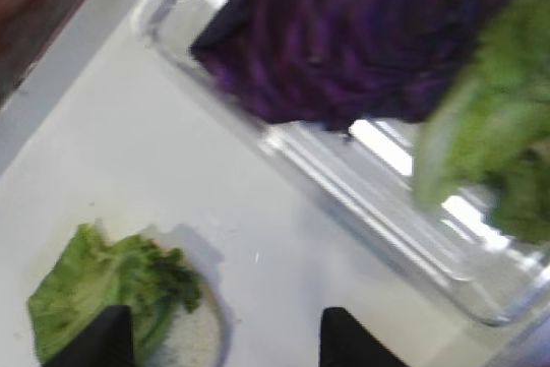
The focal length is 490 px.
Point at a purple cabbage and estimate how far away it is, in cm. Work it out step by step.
Location: (333, 53)
Opposite edges: (193, 54), (470, 54)
Size in the image = 470 - 193 = 277 px
Real size: about 12.1 cm
Distance = focal length * real size / size in the image = 490 * 12.1 / 277 = 21.4 cm
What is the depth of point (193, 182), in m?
0.258
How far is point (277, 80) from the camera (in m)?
0.224
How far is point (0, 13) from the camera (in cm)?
23.1
